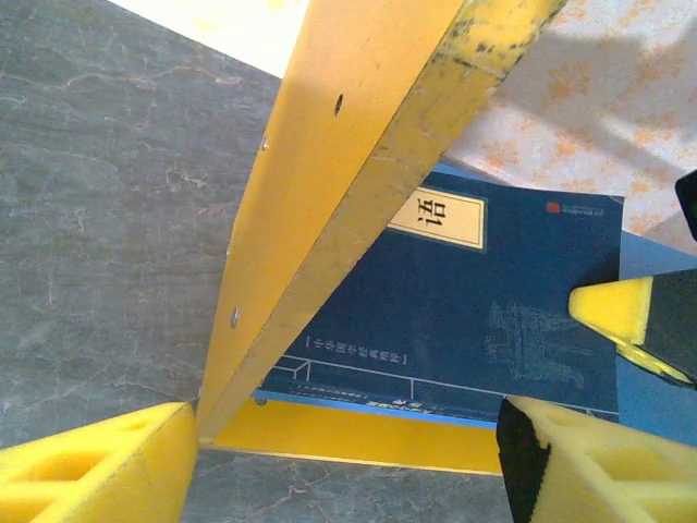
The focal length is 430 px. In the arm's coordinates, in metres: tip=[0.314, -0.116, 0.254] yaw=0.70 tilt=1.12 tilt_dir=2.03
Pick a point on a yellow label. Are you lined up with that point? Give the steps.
Yellow label: pixel (437, 215)
Going straight down, the gripper lands at: (187, 514)
Gap right in the image ≈ 0.079 m
Gap up in the image ≈ 0.132 m
Image right, in the arm's axes = (cos(yaw), sin(yaw)) = (cos(0.70), sin(0.70)) = (0.765, 0.644)
Image up, in the arm's axes = (-sin(yaw), cos(yaw)) = (-0.644, 0.765)
Move = gap right · image right + gap up · image up = 0.079 · (0.765, 0.644) + 0.132 · (-0.644, 0.765) = (-0.025, 0.152) m
Goal = tip + move = (0.314, -0.116) + (-0.025, 0.152) = (0.289, 0.036) m
Length of the move = √((-0.025)² + 0.152²) = 0.154 m
Lined up (within 0.02 m)? 0.154 ≥ 0.02, so no
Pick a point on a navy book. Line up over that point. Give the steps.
Navy book: pixel (449, 321)
Going straight down, the gripper lands at: (187, 514)
Gap right in the image ≈ 0.085 m
Gap up in the image ≈ 0.073 m
Image right, in the arm's axes = (cos(yaw), sin(yaw)) = (cos(0.70), sin(0.70)) = (0.765, 0.644)
Image up, in the arm's axes = (-sin(yaw), cos(yaw)) = (-0.644, 0.765)
Move = gap right · image right + gap up · image up = 0.085 · (0.765, 0.644) + 0.073 · (-0.644, 0.765) = (0.018, 0.111) m
Goal = tip + move = (0.314, -0.116) + (0.018, 0.111) = (0.332, -0.005) m
Length of the move = √(0.018² + 0.111²) = 0.112 m
Lined up to begin with (within 0.02 m)? 0.112 ≥ 0.02, so no
